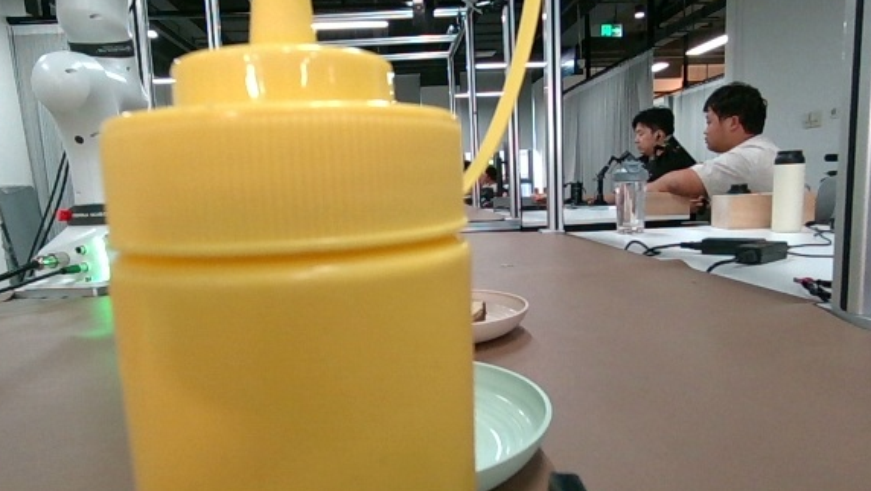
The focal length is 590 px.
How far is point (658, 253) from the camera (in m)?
1.168
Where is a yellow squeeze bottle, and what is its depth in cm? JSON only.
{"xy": [294, 360], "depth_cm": 8.4}
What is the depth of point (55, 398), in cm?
46.1
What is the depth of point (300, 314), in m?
0.083
